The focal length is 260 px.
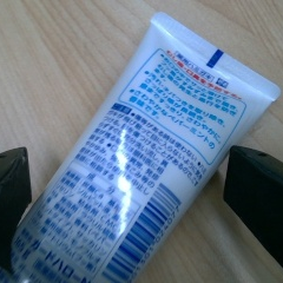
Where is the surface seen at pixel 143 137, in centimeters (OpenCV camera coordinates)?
(0.0, -0.1, 8.6)

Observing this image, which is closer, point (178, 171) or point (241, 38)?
point (178, 171)

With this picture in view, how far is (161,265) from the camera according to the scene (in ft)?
0.339

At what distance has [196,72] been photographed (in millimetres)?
105

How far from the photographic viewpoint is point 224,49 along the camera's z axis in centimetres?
12.4

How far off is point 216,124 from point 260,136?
0.030 metres

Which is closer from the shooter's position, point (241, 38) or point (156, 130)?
point (156, 130)

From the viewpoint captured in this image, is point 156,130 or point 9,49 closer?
point 156,130

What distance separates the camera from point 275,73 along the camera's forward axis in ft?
0.405

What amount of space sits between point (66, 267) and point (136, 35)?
0.332ft

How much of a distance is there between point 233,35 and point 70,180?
0.101 metres

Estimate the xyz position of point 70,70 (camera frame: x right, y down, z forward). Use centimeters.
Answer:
(-3.3, -3.3, 11.5)

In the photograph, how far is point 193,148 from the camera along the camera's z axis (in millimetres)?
90

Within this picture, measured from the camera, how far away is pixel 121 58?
118 mm

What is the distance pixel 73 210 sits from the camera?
0.245 feet

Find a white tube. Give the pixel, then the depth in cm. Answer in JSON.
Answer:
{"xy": [139, 177], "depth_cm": 8.1}

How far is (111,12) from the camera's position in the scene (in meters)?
0.122

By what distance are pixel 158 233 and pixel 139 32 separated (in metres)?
0.090
